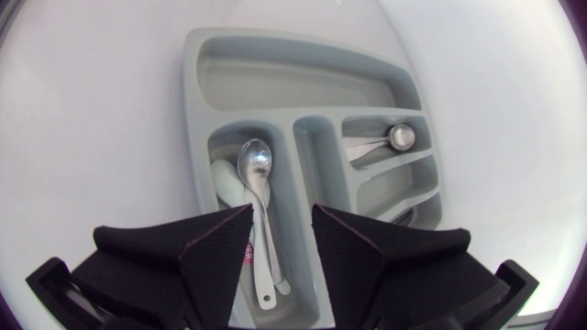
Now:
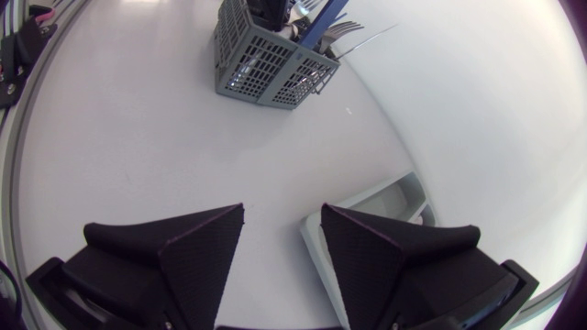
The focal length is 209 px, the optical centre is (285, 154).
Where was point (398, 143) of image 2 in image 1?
[405, 58]
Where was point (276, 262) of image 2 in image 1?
[147, 82]
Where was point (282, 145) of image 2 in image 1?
out of view
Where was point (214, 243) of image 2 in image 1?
on the gripper
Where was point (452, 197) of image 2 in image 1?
[462, 141]
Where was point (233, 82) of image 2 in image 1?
out of view
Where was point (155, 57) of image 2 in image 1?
out of view
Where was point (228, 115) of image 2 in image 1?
out of view
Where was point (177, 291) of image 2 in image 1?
on the gripper
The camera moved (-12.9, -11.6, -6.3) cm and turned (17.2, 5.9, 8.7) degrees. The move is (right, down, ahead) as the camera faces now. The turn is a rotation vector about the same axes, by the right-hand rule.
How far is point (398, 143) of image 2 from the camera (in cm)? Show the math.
Match in image 1: (405, 58)
Lens distortion: too large to triangulate
Depth ≈ 61.5 cm
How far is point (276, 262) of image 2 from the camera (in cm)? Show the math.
Match in image 1: (147, 82)
Lens distortion: too large to triangulate
Depth ≈ 20.3 cm
